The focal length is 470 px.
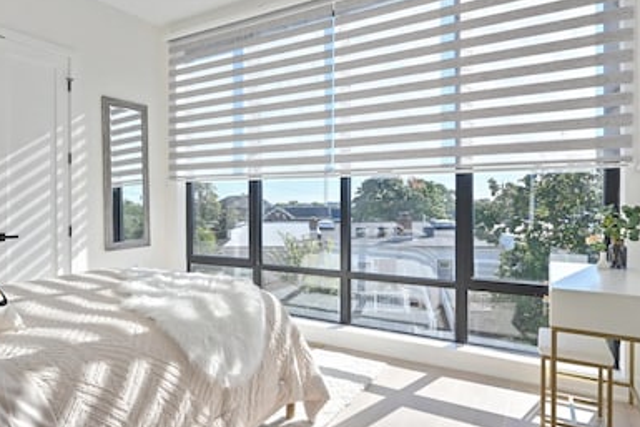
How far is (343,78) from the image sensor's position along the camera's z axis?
3.55 meters

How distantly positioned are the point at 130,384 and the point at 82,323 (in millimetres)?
430

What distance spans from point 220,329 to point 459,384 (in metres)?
1.82

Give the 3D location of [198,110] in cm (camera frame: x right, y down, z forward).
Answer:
(-115, -96, 427)

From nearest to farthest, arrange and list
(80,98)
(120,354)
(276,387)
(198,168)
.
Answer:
(120,354) → (276,387) → (80,98) → (198,168)

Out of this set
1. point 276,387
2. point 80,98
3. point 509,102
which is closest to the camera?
point 276,387

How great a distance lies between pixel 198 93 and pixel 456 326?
295cm

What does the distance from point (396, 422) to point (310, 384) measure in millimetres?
560

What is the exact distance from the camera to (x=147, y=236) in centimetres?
430

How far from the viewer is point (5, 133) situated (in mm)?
3076

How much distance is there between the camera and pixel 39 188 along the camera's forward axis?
3299mm

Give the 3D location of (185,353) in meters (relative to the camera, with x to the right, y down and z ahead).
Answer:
(-0.48, 0.49, 1.61)

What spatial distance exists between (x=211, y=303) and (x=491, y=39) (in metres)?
2.36

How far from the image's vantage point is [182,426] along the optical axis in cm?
151

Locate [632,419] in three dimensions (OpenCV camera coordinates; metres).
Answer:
(1.60, 1.07, 2.63)

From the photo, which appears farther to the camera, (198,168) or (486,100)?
(198,168)

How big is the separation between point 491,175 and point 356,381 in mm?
1603

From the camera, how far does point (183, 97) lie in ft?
14.2

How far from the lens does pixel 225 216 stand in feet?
14.4

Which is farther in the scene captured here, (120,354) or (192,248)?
(192,248)

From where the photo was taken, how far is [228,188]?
4361 mm

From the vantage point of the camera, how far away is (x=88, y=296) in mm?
2084

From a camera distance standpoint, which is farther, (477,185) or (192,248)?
(192,248)
